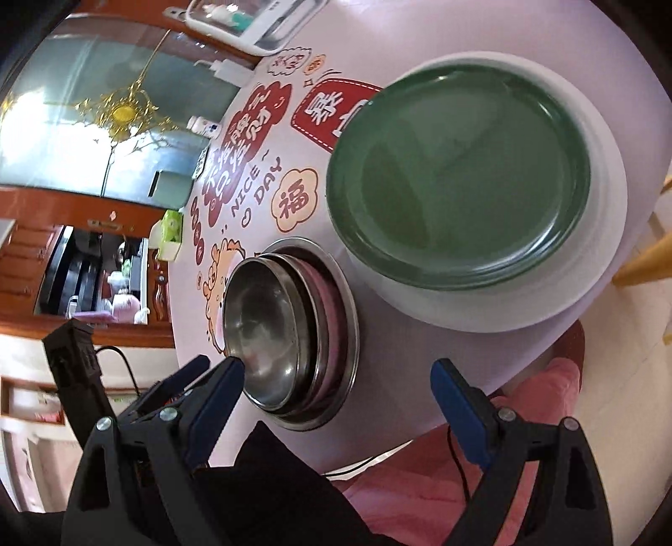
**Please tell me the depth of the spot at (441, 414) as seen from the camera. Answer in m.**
0.15m or so.

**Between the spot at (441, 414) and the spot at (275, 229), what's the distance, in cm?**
Close to 26cm.

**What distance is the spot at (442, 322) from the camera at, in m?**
0.14m from the camera.

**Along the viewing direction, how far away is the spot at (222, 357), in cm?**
Around 38cm.

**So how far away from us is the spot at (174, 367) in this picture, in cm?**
About 145cm from the camera.

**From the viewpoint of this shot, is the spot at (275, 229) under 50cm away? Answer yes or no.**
yes

